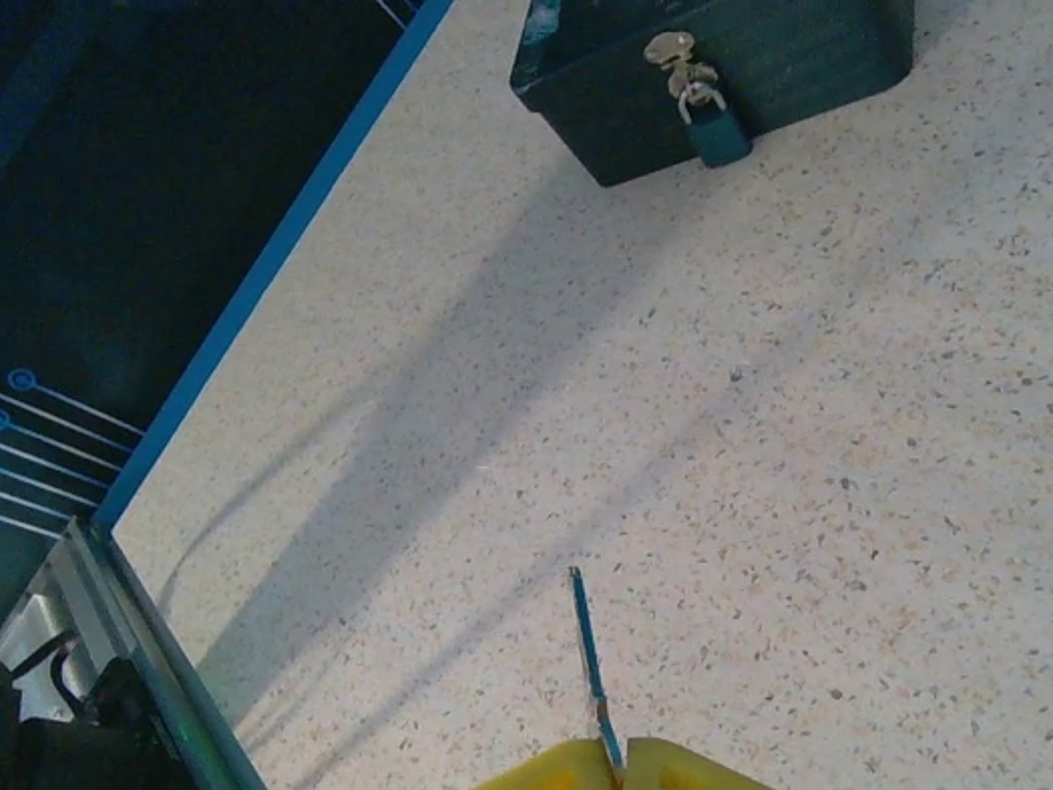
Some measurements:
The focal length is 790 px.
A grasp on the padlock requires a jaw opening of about 2cm.
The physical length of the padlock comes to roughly 4cm.
